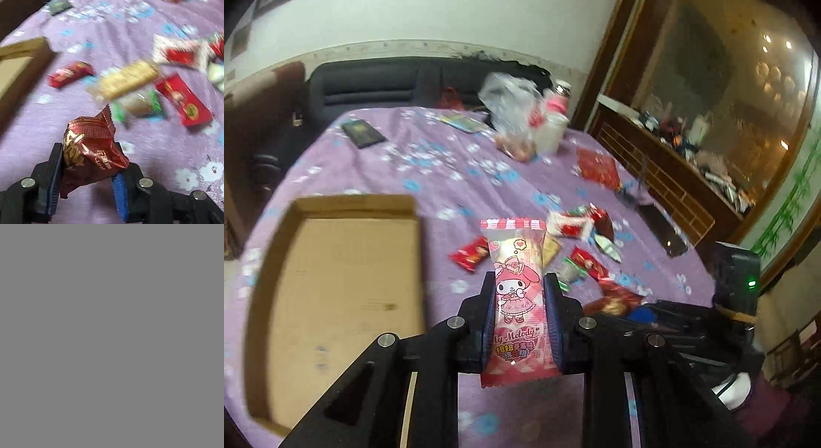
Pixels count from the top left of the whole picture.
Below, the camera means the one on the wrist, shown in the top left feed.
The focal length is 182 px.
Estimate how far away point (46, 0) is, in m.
1.626
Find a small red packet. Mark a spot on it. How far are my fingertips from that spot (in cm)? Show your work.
Where the fingertips would meet: pixel (87, 151), depth ~ 12.9 cm
Small red packet: pixel (71, 73), depth ~ 25.8 cm
Forward = object depth - fingertip depth = 25.8 - 12.9 = 12.9 cm
Right of the fingertips ~ -2.2 cm
Down from the fingertips ~ -7.6 cm
Distance = sqrt(forward**2 + right**2 + down**2) = sqrt(12.9**2 + (-2.2)**2 + (-7.6)**2) = 15.1 cm
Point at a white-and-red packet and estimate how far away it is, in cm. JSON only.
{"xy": [180, 52], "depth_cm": 19.3}
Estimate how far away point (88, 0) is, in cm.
52.8
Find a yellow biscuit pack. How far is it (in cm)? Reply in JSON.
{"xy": [128, 78], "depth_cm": 21.4}
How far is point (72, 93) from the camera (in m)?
0.250
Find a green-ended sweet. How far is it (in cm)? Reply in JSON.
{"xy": [140, 104], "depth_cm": 17.9}
